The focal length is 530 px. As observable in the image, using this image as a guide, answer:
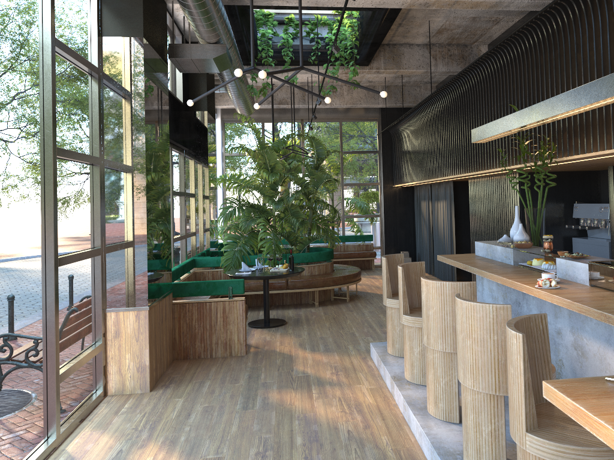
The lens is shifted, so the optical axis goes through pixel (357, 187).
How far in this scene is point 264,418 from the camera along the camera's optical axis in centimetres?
419

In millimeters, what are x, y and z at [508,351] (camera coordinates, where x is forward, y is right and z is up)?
(2330, 662, -720)

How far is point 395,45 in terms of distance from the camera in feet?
30.8

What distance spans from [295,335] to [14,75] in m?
4.48

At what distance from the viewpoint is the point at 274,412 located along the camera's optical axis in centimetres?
430

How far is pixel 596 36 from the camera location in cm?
461

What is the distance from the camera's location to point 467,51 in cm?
955

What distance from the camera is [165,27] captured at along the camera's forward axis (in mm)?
5871

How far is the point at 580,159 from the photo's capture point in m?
5.10

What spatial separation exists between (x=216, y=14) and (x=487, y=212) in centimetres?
525

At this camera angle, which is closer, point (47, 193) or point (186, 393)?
point (47, 193)

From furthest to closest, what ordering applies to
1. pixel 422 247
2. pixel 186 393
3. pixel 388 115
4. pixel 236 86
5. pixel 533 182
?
pixel 388 115, pixel 422 247, pixel 236 86, pixel 533 182, pixel 186 393

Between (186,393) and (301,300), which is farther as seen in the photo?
(301,300)

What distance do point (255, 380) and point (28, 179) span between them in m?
2.73

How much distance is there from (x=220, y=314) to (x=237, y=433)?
7.04 feet

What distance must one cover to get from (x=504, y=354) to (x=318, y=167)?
7252 millimetres

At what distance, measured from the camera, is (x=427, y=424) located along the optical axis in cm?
364

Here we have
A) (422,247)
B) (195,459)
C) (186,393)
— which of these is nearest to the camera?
(195,459)

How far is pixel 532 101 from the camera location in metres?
5.80

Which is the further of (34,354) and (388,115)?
(388,115)

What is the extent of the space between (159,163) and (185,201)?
3480mm

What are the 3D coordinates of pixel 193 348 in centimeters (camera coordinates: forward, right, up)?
(588, -181, -178)

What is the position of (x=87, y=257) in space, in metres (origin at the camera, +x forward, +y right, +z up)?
(4.45, -2.26, -0.58)
